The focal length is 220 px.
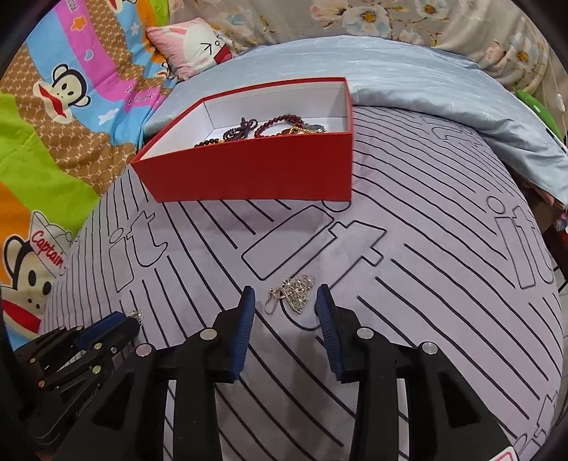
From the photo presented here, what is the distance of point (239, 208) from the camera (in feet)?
0.66

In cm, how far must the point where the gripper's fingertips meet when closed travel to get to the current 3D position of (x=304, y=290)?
2.1

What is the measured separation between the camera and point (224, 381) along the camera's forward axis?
6.4 centimetres

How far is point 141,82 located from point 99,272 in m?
0.69

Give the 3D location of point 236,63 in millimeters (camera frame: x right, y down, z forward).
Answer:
(-187, -669, 626)

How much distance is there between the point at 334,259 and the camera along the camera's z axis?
0.16 metres

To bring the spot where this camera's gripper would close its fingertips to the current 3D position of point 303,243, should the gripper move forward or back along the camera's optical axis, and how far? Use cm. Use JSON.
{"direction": "forward", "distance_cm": 3.9}

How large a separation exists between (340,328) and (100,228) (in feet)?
1.13

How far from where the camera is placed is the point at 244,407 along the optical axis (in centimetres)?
10.7

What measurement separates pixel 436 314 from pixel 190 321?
0.17 metres

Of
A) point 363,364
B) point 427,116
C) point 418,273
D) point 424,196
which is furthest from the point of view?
point 427,116

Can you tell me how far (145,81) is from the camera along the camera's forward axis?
0.51 metres

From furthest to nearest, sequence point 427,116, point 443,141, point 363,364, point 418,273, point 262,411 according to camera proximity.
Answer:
point 427,116 → point 443,141 → point 418,273 → point 262,411 → point 363,364

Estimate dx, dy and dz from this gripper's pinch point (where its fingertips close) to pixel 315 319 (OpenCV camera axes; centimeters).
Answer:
(1.9, 1.6, 0.5)

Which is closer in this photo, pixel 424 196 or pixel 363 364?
pixel 363 364

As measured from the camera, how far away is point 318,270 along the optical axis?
6.02 inches

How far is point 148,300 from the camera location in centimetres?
16.4

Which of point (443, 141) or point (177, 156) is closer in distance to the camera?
point (177, 156)

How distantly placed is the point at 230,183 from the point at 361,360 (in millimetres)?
175

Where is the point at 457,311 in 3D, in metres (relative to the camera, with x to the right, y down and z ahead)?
(0.118, 0.050, 0.110)

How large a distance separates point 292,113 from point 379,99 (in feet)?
0.47

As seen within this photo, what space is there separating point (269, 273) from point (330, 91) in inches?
10.21

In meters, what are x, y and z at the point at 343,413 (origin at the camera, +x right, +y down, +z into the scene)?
(0.034, 0.102, 0.095)

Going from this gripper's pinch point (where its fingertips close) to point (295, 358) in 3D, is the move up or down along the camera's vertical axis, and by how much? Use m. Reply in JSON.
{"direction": "down", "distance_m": 0.038}

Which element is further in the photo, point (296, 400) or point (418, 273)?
point (418, 273)

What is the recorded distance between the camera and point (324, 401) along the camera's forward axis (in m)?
0.10

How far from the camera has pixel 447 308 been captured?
0.374 feet
